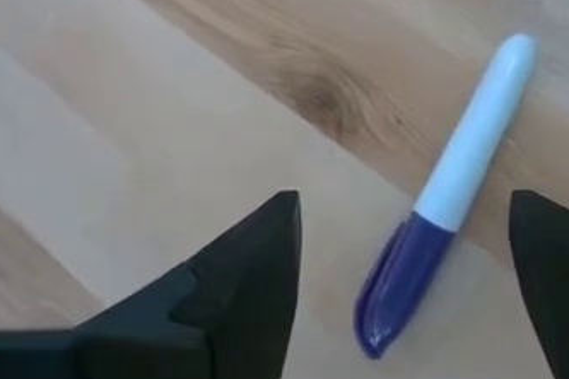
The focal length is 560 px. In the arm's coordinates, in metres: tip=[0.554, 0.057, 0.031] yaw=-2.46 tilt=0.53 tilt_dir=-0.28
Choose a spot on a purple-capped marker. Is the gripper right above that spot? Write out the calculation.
Purple-capped marker: at (397, 282)
Going straight down, the gripper lands at: (433, 196)
Gap right in the picture ~ -0.009 m
Gap up in the picture ~ -0.022 m
Picture right, in the arm's axes = (cos(yaw), sin(yaw)) = (cos(-2.46), sin(-2.46)) = (-0.777, -0.630)
Picture up, in the arm's axes = (-sin(yaw), cos(yaw)) = (0.630, -0.777)
Move = gap right * picture right + gap up * picture up = -0.009 * (-0.777, -0.630) + (-0.022) * (0.630, -0.777) = (-0.007, 0.023) m
Goal = tip + move = (0.554, 0.057) + (-0.007, 0.023) = (0.547, 0.080) m
Length of the move = sqrt((-0.007)**2 + 0.023**2) = 0.024 m
Lined up (within 0.02 m)? 0.024 >= 0.02, so no
